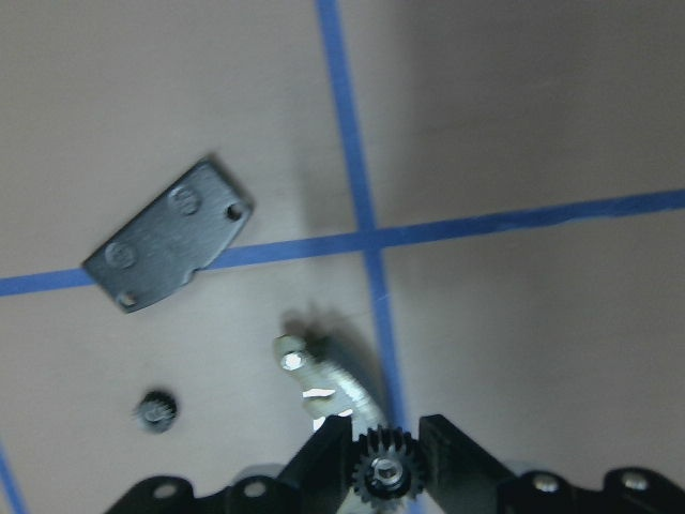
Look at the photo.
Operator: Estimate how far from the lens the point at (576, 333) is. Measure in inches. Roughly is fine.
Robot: The camera is 9 in from the point at (576, 333).
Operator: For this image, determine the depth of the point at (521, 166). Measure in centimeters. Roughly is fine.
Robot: That's 22 cm.
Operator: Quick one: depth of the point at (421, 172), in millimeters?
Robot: The point at (421, 172) sits about 223 mm away.
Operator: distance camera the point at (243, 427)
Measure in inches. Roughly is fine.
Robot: About 10 in from the camera.
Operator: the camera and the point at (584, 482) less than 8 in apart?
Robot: Nope.
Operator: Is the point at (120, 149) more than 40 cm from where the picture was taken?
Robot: Nope.
